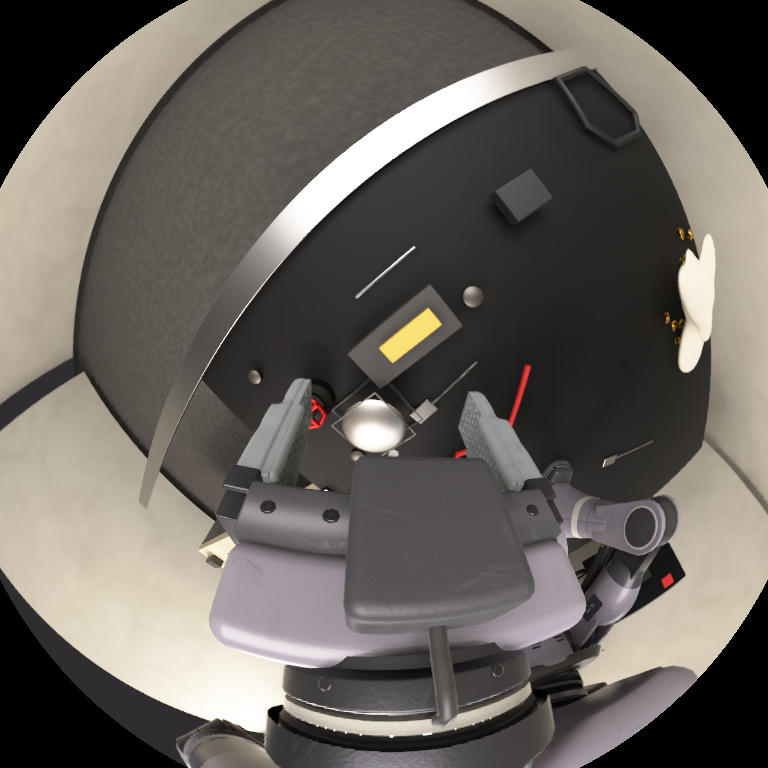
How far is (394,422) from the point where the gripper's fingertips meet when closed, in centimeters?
37.4

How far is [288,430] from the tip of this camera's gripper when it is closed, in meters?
0.069

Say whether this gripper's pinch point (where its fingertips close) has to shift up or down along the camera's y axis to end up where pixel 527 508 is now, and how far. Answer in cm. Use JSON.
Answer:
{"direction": "down", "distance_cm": 2.6}

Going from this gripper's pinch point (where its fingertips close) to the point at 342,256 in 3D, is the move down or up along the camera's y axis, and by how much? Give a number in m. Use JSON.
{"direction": "up", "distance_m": 0.259}

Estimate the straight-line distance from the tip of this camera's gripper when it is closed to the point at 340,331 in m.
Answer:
0.396

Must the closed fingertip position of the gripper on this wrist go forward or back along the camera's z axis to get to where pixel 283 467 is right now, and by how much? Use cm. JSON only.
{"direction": "back", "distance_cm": 5.7}

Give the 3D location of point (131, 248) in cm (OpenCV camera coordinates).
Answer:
(-182.2, -97.8, 104.5)

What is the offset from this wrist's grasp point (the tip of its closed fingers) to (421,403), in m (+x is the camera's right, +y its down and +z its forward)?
(0.080, 0.030, 0.411)

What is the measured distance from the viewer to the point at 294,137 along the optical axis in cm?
80.8

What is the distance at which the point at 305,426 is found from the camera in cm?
13.8

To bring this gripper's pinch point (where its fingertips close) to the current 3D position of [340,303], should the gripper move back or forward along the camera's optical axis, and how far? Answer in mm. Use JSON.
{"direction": "forward", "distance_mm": 340}

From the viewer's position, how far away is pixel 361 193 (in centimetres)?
39.8

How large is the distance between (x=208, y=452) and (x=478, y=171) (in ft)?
7.695

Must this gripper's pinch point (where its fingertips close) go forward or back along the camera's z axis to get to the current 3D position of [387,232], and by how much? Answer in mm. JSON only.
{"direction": "forward", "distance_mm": 273}

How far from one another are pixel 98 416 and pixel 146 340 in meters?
1.364

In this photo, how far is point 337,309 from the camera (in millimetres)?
503

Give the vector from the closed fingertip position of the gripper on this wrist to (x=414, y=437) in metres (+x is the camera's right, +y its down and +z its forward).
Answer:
(0.071, 0.118, 0.464)

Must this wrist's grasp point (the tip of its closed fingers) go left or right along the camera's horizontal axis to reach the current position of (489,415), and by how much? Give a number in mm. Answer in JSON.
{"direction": "right", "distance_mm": 53}

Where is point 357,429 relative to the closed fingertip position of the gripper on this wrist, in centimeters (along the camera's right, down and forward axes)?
(-5.9, 8.3, 38.3)

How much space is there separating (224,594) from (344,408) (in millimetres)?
570
